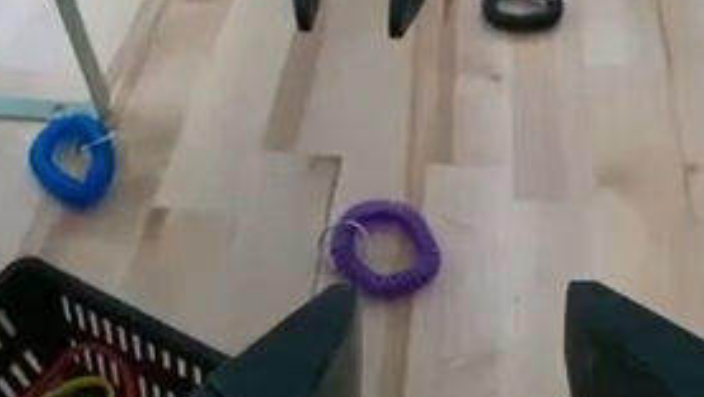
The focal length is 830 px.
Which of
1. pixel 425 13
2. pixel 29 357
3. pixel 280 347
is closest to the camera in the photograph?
pixel 280 347

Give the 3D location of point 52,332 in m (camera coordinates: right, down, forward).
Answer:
(-0.115, 0.051, 0.326)

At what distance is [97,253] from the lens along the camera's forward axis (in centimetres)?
38.8

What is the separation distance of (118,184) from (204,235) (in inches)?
2.30

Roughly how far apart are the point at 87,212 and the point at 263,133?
97 millimetres

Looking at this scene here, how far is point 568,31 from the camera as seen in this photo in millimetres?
498

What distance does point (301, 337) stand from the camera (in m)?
0.087

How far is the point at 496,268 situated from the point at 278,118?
149 mm

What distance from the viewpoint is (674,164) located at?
421 millimetres

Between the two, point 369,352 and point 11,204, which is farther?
point 11,204

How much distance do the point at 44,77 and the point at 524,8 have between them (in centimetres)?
29.0

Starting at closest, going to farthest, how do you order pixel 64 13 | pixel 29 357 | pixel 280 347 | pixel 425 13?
pixel 280 347, pixel 29 357, pixel 64 13, pixel 425 13

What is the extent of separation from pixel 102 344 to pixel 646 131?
29.5cm

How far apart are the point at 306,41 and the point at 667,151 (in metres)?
0.217

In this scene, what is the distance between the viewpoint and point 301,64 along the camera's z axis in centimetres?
48.0

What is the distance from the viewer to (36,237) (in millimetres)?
397

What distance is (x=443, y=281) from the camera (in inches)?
14.68

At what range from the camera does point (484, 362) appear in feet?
1.130

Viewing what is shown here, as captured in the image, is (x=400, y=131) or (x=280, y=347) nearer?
(x=280, y=347)

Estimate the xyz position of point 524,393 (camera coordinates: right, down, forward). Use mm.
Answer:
(71, 79, 334)

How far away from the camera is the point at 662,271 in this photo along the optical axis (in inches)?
14.70

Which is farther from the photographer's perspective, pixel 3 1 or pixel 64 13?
pixel 3 1

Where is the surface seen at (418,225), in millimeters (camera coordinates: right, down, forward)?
(31, 12, 387)
